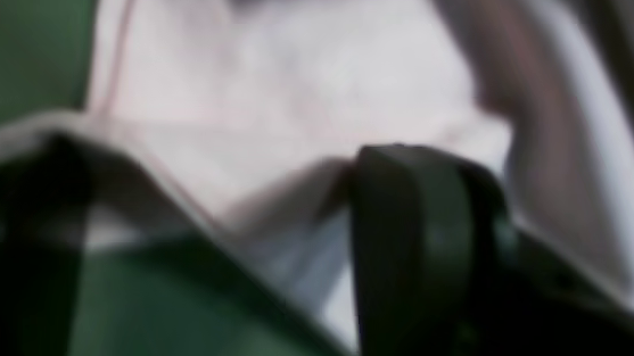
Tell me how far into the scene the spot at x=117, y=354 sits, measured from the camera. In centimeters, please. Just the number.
11.9
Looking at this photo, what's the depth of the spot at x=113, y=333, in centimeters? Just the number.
11.8
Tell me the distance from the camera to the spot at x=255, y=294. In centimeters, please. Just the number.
13.1
